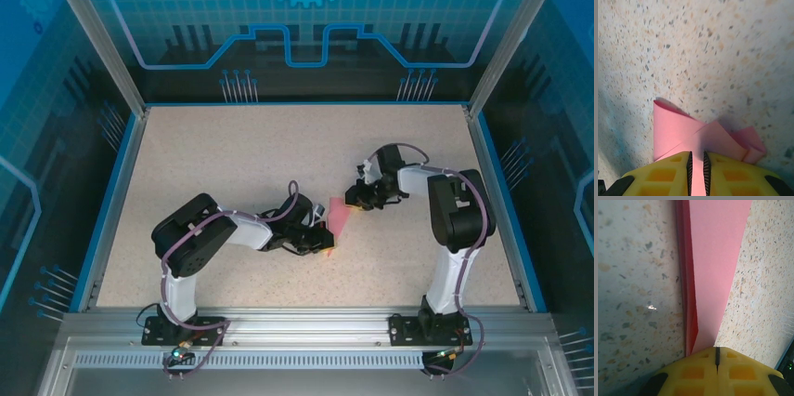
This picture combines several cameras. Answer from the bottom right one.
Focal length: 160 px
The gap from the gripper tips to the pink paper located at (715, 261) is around 55 millimetres.
